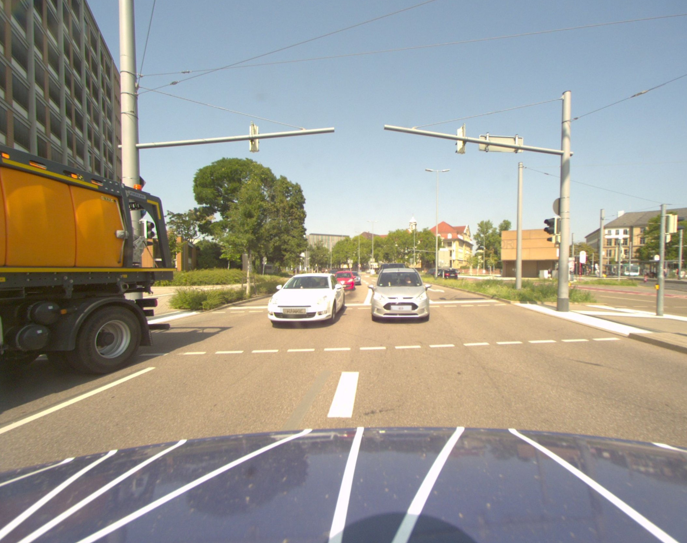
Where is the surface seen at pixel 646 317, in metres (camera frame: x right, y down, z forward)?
(9.99, 1.52, 9.07)

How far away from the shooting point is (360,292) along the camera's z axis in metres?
21.0

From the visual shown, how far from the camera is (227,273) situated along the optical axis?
29.1 meters

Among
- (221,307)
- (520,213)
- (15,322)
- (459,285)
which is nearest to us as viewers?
(15,322)

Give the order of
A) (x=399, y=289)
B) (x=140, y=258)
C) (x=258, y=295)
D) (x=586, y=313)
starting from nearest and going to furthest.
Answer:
(x=140, y=258)
(x=399, y=289)
(x=586, y=313)
(x=258, y=295)

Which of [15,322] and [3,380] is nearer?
[15,322]

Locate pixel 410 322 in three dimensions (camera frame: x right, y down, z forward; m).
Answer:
(2.13, 1.58, 9.00)

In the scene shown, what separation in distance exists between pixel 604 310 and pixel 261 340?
1259 centimetres

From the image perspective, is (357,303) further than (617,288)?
No

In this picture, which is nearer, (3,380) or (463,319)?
(3,380)

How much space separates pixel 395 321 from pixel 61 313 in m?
7.41

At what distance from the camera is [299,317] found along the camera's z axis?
7.67 m

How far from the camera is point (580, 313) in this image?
9975 mm

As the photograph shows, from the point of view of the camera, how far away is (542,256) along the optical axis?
142 feet

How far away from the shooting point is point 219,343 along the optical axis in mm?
7253

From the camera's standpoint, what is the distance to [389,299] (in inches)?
343

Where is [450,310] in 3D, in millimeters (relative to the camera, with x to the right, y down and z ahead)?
(4202, 1524, 11168)

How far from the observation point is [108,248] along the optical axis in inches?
195

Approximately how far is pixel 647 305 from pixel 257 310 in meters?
17.2

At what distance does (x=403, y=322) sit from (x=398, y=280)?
63.0 inches

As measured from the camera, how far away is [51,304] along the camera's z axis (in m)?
4.69

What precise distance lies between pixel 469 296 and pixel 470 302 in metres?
2.59

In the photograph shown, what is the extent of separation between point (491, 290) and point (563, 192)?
8032 mm
